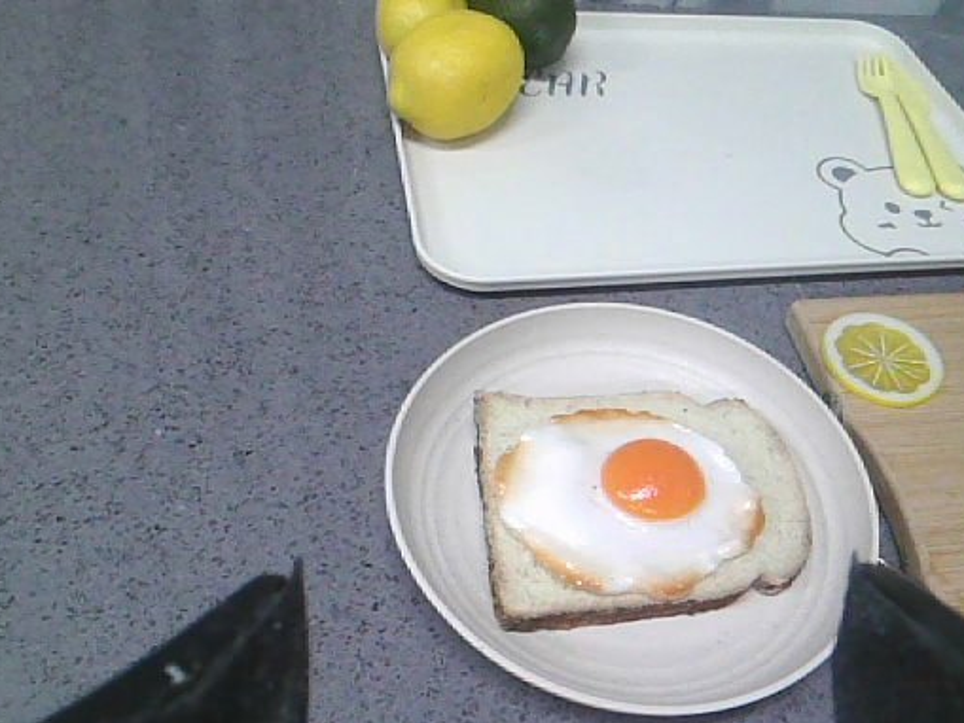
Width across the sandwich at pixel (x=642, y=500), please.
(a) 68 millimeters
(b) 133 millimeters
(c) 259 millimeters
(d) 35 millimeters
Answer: b
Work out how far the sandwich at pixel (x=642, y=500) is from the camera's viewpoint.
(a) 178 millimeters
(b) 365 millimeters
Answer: b
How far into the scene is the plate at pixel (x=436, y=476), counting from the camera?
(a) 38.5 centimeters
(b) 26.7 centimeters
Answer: a
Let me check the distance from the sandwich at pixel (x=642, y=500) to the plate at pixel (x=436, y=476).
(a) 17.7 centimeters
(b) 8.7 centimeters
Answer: b
